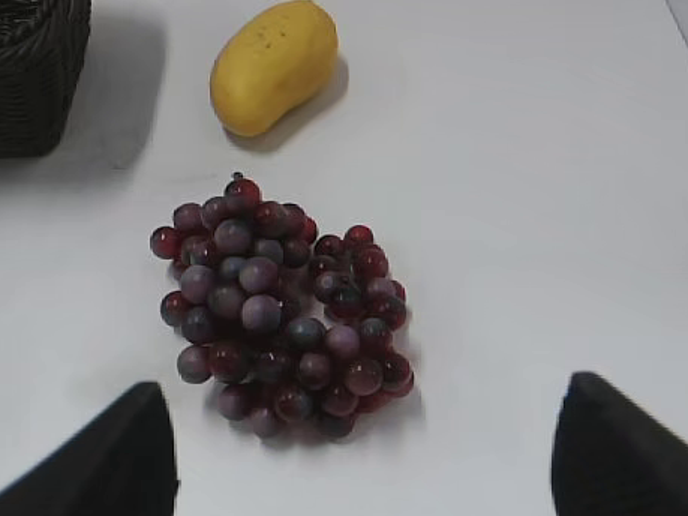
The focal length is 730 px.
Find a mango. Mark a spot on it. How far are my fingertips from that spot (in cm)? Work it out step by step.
Where the fingertips would meet: at (369, 439), depth ≈ 12.1 cm
Mango: at (275, 66), depth ≈ 45.1 cm
Ahead = object depth - fingertip depth = 45.1 - 12.1 = 33.0 cm
Right of the fingertips ≈ -6.1 cm
Down from the fingertips ≈ -15.9 cm
Distance = √(ahead² + right² + down²) = √(33.0² + (-6.1)² + (-15.9)²) = 37.1 cm
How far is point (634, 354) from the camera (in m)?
0.397
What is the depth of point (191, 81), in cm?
51.3
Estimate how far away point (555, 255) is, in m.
0.435
